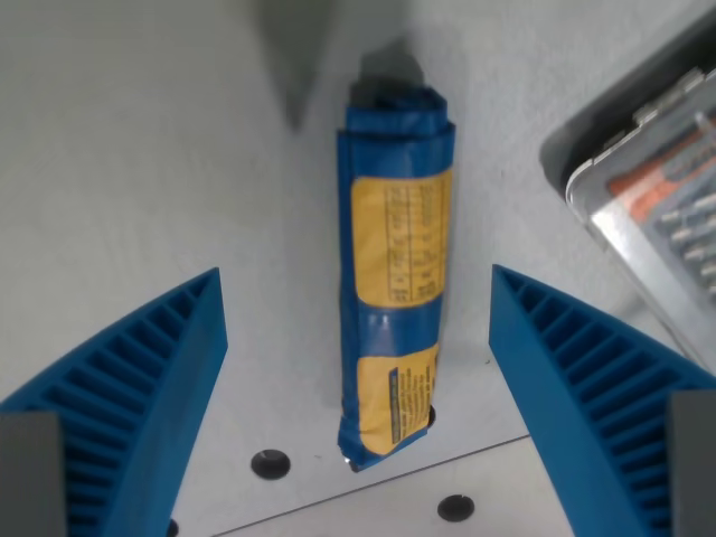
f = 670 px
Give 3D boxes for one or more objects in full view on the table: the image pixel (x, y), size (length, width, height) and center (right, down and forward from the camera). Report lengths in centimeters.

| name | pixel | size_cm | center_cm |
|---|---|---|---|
| blue yellow snack package | [395, 159] | [14.5, 3.7, 3.1] | [1.2, 0.7, 25.3] |

